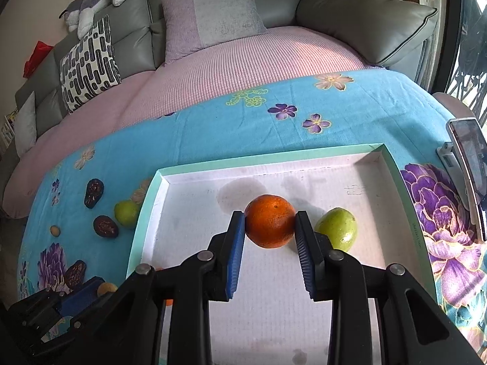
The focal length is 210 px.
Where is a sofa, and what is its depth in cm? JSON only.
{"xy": [280, 7], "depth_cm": 74.0}
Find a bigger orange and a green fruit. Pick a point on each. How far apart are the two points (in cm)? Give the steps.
Bigger orange: at (270, 222), depth ≈ 12.0 cm
Green fruit: at (337, 229), depth ≈ 16.0 cm
Difference across the image ≈ 6.1 cm
Depth difference = 16.0 − 12.0 = 4.0 cm
Straight-line distance = √(difference across the image² + depth difference²) = √(6.1² + 4.0²) = 7.3 cm
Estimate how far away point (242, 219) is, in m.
0.115
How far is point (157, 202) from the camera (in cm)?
23.9
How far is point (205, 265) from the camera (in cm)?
7.3
